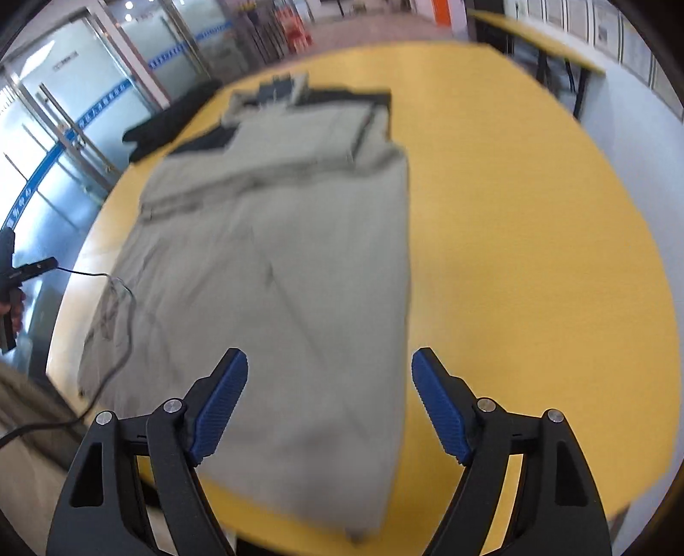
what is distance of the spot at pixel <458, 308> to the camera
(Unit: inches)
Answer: About 9.0 in from the camera.
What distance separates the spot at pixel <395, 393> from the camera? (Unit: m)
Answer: 0.206 m or so.
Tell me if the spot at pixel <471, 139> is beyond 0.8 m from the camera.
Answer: No
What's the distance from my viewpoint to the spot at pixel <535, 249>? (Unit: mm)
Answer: Approximately 239 mm.
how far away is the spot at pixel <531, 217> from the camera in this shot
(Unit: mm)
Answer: Around 257 mm.
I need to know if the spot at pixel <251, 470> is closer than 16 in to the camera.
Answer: Yes
